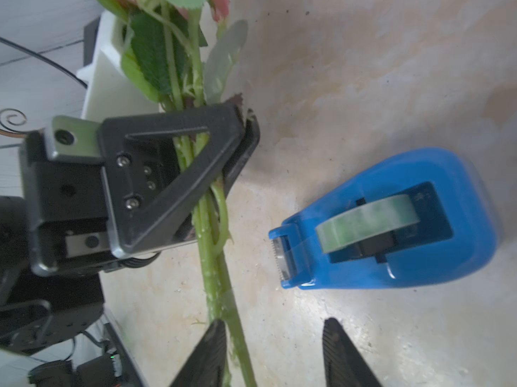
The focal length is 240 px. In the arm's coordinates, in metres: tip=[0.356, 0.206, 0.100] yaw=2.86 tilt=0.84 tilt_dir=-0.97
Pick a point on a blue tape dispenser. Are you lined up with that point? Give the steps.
Blue tape dispenser: pixel (412, 192)
Going straight down, the gripper lands at: (337, 281)
Error right in the image: about 0.039 m
Error up in the image: about 0.048 m
Image right, in the arm's axes = (cos(yaw), sin(yaw)) = (cos(2.86), sin(2.86)) = (-0.961, 0.278)
Image up, in the arm's axes = (-sin(yaw), cos(yaw)) = (-0.278, -0.961)
Move = error right * image right + error up * image up = 0.039 * (-0.961, 0.278) + 0.048 * (-0.278, -0.961) = (-0.051, -0.035) m
Goal = tip + move = (0.356, 0.206) + (-0.051, -0.035) = (0.305, 0.171) m
Distance to move = sqrt((-0.051)^2 + (-0.035)^2) = 0.062 m
Lined up (within 0.02 m)? 0.062 >= 0.02, so no
